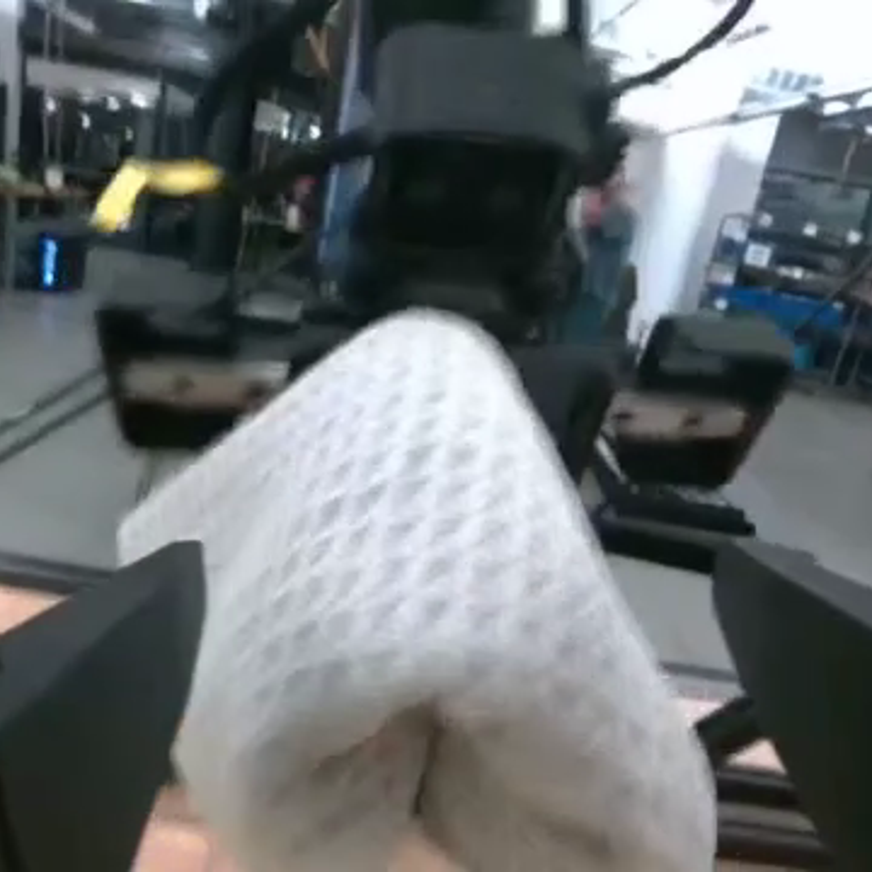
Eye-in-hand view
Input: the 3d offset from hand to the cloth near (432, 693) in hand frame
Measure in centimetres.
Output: Relative to the gripper's fingertips, the cloth near (432, 693) is positioned 0.5 centimeters to the left, 1.6 centimeters down and 0.4 centimeters back.
